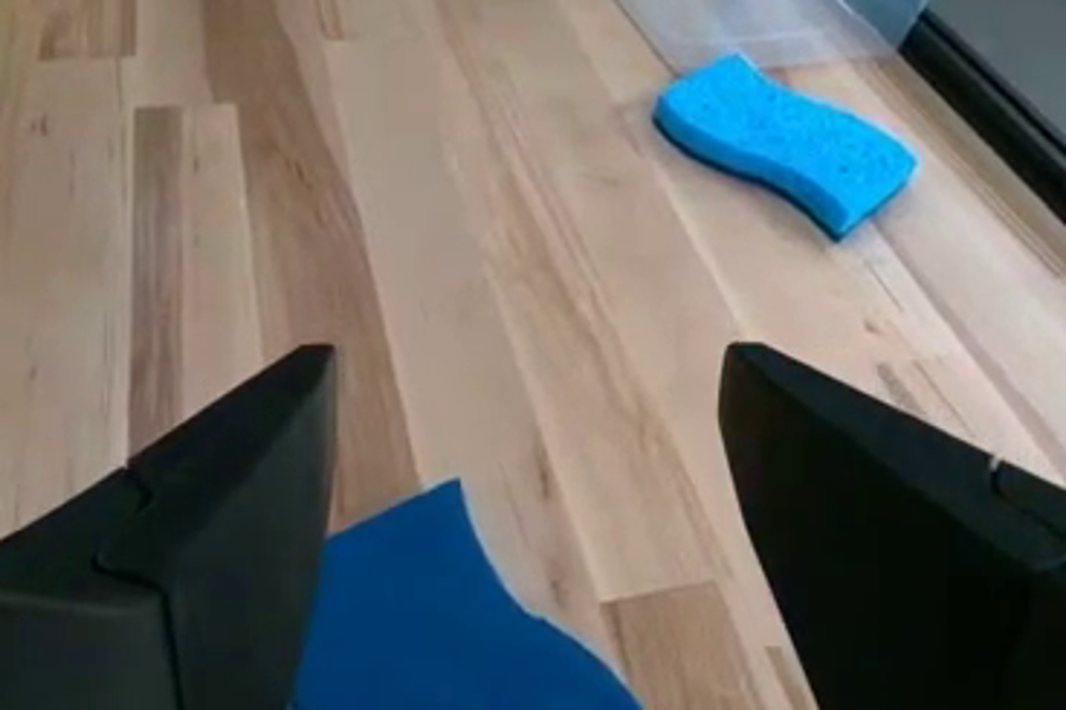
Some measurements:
What is the real-world size of the blue sponge at (780, 140) at its longest, in mm? -> About 105 millimetres.
Along the viewing direction, how far away is the blue sponge at (780, 140), in mm? -> About 420 millimetres.
